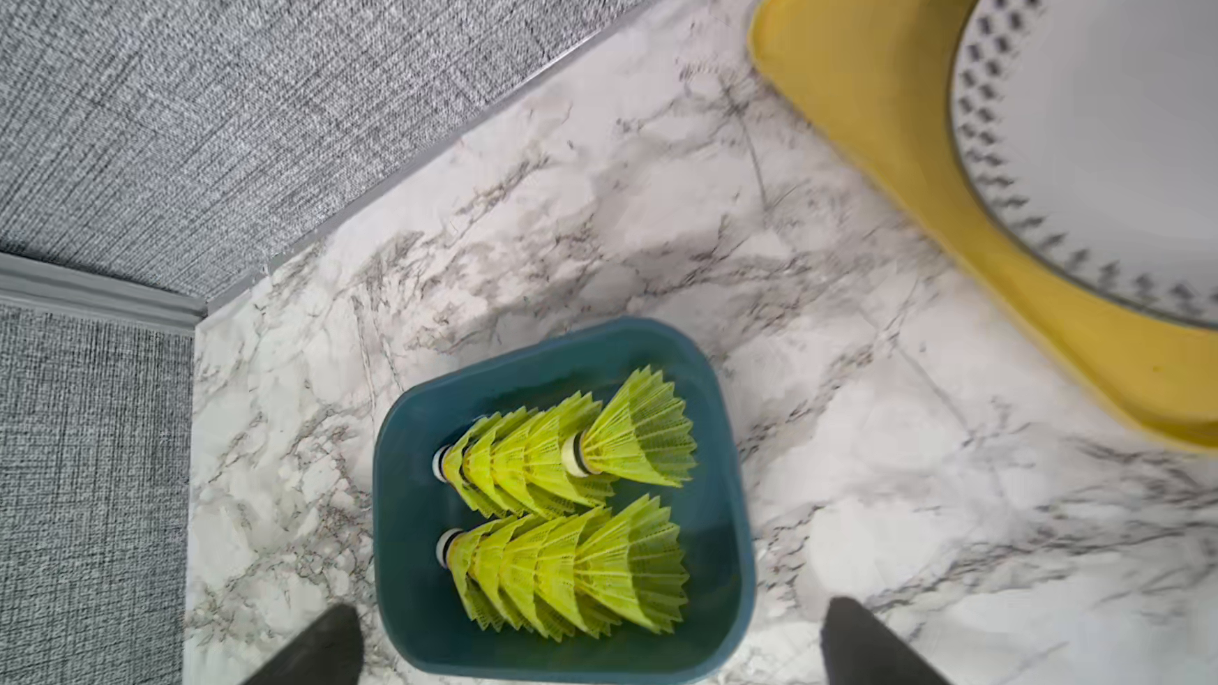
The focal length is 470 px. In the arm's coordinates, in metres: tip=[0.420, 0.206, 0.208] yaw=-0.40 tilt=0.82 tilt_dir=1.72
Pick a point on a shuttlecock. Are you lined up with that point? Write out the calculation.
Shuttlecock: pixel (636, 442)
Spot straight below the gripper: (738, 549)
Gap right in the image ~ -0.053 m
Gap up in the image ~ 0.046 m
Image right, in the arm's axes = (cos(yaw), sin(yaw)) = (cos(-0.40), sin(-0.40)) = (0.921, -0.389)
Image up, in the arm's axes = (-sin(yaw), cos(yaw)) = (0.389, 0.921)
Move = gap right * image right + gap up * image up = -0.053 * (0.921, -0.389) + 0.046 * (0.389, 0.921) = (-0.031, 0.063) m
New position = tip + move = (0.420, 0.206) + (-0.031, 0.063) = (0.389, 0.269) m
Distance to move = sqrt((-0.031)**2 + 0.063**2) = 0.070 m
Lined up (within 0.02 m)? 0.070 >= 0.02, so no
